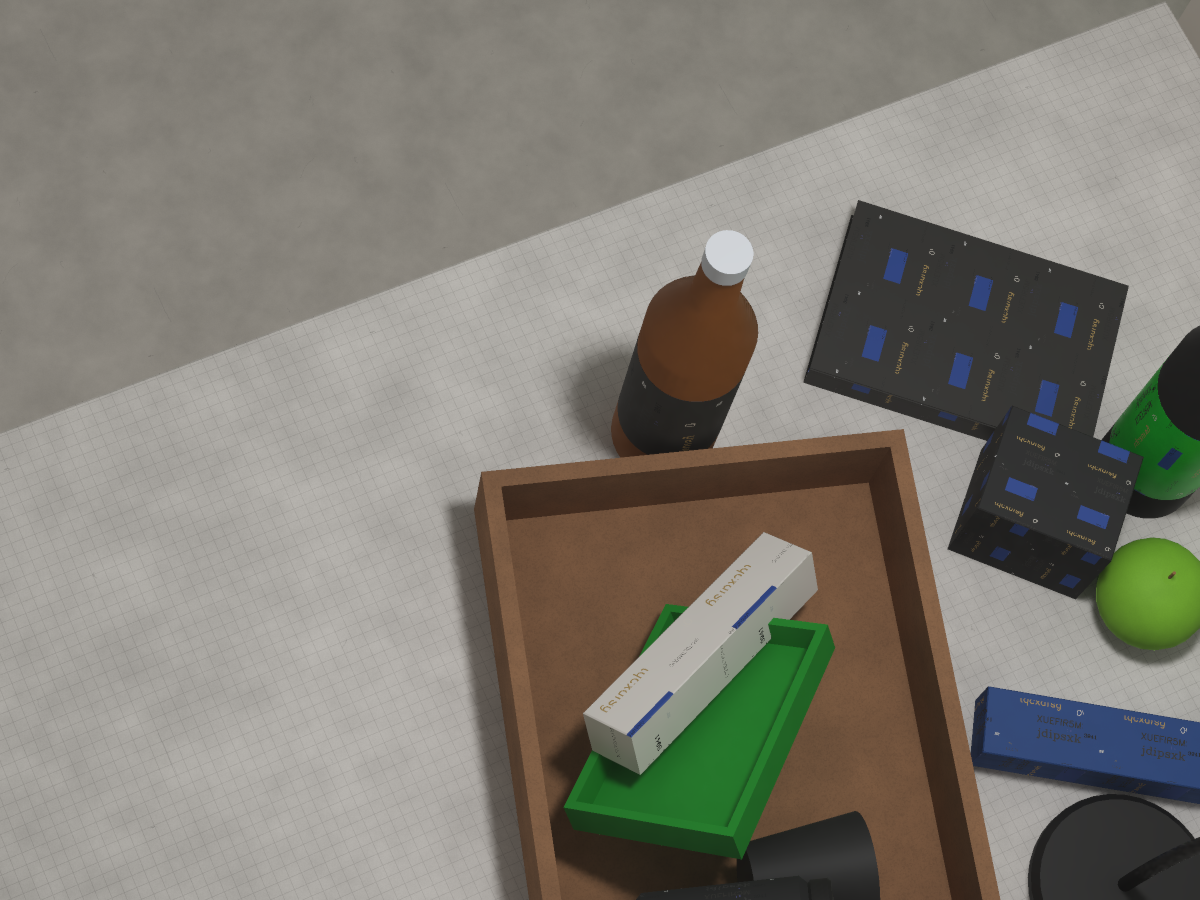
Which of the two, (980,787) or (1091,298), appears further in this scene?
(1091,298)

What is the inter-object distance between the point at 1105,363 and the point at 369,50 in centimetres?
109.4

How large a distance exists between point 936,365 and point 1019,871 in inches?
14.61

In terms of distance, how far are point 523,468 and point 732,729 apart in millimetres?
228

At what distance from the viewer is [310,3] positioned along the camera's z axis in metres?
2.72

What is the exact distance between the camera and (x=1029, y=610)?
1.83 meters

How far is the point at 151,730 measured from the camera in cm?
172.6

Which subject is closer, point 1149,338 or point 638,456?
point 638,456

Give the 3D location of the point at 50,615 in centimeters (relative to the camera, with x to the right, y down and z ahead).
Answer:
(-37.7, 11.4, 174.7)

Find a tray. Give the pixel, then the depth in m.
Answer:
(712, 753), 1.694 m

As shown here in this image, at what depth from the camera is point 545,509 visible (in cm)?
179.8

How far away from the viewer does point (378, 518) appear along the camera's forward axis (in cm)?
180.0

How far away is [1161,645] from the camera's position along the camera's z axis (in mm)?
1788

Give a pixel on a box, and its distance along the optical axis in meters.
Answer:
(700, 653), 1.694 meters

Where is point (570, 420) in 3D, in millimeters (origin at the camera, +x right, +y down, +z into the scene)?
(-21, -21, 1844)

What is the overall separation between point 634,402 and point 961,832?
14.36 inches

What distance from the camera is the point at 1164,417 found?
1.74 m

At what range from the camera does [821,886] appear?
1.61m
